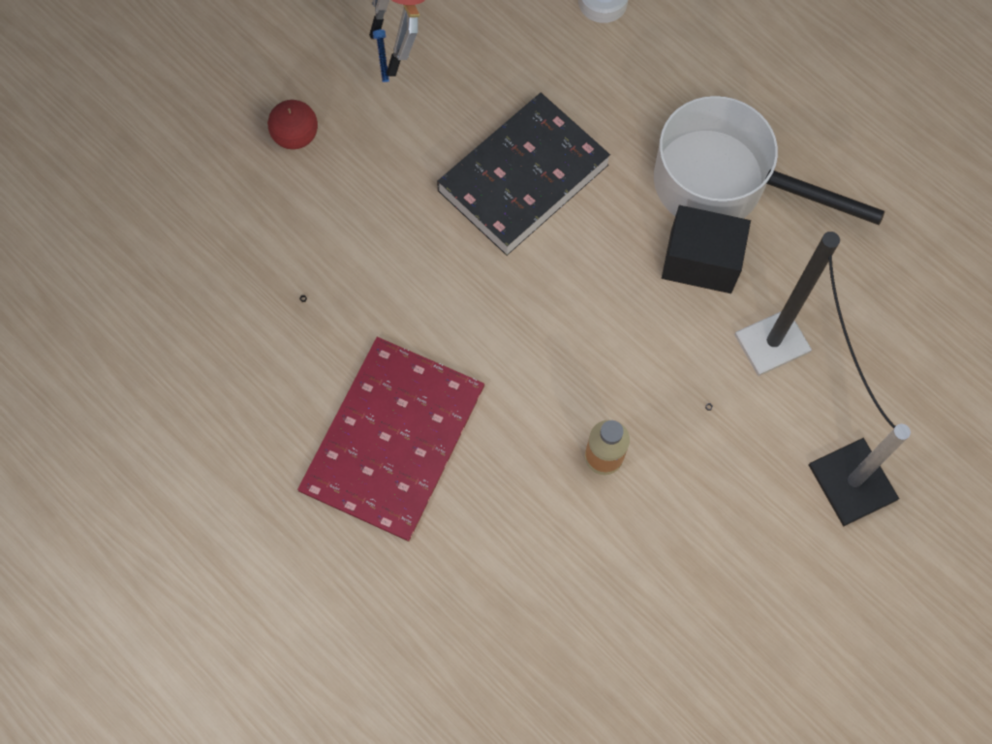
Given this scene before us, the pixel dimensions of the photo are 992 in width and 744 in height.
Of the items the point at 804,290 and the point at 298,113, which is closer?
the point at 804,290

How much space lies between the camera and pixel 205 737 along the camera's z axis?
1.828 m

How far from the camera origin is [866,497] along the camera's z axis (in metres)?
1.935

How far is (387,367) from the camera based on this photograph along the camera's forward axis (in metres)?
1.992

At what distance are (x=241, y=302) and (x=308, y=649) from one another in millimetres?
512

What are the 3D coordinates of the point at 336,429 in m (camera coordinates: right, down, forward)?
(-0.222, 0.080, 1.961)

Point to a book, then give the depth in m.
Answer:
[391, 438], 1.958 m

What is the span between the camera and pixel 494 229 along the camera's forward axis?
204.2 centimetres

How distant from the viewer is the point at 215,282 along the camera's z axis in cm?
204.4

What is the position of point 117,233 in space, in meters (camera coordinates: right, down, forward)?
(-0.557, -0.203, 2.067)

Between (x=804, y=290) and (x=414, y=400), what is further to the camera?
(x=414, y=400)

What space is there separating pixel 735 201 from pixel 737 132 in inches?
6.40

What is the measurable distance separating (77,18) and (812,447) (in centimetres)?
129.5

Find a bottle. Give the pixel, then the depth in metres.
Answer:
[606, 447], 1.865 metres

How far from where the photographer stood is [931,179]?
2.118 m

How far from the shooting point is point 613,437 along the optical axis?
6.066 ft

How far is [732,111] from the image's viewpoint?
2075 mm

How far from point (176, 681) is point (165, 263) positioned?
0.605m

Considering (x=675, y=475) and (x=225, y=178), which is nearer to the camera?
(x=675, y=475)
